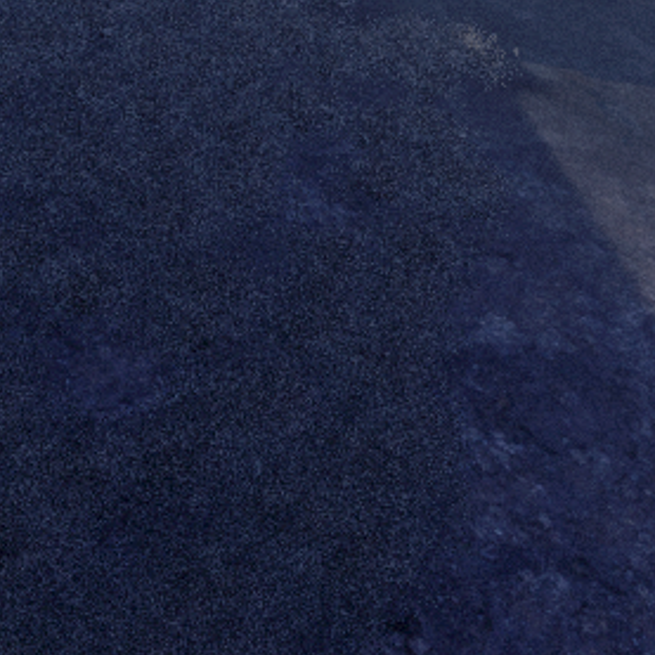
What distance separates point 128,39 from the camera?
30.6 ft

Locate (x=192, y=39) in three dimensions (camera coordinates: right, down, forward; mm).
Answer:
(-1842, -3957, 10060)

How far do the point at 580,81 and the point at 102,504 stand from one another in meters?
11.1

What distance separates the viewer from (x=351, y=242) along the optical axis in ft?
25.3

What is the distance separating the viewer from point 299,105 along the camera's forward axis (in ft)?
30.0

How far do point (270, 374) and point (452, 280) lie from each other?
2624 mm

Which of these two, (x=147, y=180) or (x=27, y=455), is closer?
(x=27, y=455)

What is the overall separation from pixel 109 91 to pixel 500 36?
25.7 ft

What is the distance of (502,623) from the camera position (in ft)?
18.2

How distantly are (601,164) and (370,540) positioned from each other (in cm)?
768

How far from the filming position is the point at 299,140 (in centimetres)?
946

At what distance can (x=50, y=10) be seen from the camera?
9.70 m

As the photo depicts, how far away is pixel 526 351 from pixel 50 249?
4.67 meters

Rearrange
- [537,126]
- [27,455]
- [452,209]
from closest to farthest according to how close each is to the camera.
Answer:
[27,455] < [452,209] < [537,126]

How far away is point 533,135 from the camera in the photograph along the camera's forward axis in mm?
11059

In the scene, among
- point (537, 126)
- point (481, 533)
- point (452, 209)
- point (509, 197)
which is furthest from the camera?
point (537, 126)

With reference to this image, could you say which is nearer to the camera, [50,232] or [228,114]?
[50,232]

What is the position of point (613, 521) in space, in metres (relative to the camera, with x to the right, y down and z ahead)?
(2.37, 1.58, 6.40)

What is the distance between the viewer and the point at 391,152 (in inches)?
355

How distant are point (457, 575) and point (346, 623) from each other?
1.07 meters

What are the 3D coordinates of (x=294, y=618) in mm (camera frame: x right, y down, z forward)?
(-208, 1779, 4809)

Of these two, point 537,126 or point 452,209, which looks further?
point 537,126

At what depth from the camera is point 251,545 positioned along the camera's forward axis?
5.19m
